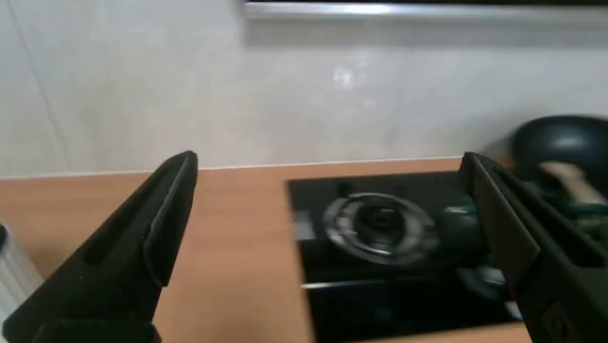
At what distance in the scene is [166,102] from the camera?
728 millimetres

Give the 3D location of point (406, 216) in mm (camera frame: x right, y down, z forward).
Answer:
(197, 86, 667)

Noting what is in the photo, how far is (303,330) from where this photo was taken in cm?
47.8

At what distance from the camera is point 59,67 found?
67.0 cm

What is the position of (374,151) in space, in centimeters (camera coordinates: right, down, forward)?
(17.4, -5.0, 85.5)

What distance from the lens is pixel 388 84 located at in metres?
0.765

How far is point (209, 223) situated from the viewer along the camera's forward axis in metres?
0.669

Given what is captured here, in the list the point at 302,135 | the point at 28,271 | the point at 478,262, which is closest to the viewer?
the point at 28,271

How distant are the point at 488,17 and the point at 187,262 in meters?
0.702

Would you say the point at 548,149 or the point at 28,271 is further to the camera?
the point at 548,149

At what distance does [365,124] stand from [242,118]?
28.1 cm

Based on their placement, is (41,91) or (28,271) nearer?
(28,271)

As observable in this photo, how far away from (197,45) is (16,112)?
404mm

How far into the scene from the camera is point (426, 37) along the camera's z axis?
2.348ft

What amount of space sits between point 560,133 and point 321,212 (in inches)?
23.15

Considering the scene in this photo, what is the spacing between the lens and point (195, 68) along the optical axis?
697 millimetres

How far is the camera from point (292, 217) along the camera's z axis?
679 mm
